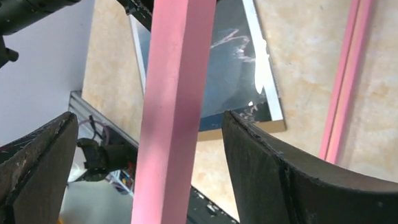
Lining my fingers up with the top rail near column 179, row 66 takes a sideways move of 0.013 meters to the right.
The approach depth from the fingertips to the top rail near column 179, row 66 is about 0.006 meters.
